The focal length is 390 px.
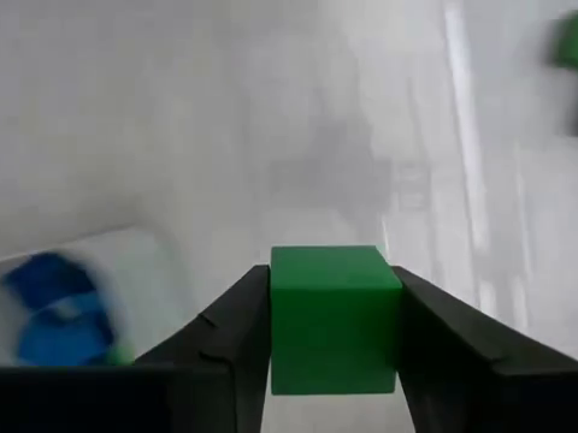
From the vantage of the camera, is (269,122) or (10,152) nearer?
(269,122)

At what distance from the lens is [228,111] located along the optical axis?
237 mm

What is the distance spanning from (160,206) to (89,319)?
84 millimetres

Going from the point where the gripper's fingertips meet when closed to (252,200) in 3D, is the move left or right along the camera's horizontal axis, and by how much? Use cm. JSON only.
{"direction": "left", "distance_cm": 3.3}

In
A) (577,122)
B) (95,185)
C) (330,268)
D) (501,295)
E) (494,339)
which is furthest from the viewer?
(95,185)

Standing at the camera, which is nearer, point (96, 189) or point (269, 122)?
point (269, 122)

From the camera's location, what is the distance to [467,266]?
0.234 metres

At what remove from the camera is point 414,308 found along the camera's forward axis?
0.272 feet

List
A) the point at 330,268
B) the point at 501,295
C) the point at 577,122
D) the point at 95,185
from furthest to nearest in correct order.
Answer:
the point at 95,185 > the point at 501,295 > the point at 577,122 > the point at 330,268

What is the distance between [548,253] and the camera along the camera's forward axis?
22.6 centimetres

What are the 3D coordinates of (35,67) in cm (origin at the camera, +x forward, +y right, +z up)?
(24.8, -16.2, 9.5)

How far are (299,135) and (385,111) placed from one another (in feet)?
0.169

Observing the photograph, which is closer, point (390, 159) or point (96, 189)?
point (390, 159)

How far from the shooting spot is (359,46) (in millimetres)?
219

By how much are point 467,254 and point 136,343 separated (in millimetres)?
189

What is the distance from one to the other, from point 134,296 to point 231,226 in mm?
76

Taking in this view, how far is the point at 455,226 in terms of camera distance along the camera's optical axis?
0.757ft

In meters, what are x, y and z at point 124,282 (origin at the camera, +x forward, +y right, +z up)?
(0.193, -0.081, -0.032)

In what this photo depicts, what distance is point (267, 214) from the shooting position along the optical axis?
0.805ft

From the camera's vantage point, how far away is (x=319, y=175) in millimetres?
236

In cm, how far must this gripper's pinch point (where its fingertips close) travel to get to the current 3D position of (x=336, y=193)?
13.3

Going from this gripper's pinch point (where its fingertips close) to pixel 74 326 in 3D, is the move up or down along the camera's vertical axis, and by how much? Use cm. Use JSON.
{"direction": "down", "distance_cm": 5.3}

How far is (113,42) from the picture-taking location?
0.238m

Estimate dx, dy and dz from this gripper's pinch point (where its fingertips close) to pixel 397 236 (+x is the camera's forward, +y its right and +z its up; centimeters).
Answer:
(12.7, 5.5, 0.7)

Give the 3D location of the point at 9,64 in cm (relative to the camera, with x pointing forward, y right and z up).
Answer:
(25.0, -18.0, 9.8)

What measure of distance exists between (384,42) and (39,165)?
233 millimetres

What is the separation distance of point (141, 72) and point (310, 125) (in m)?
0.109
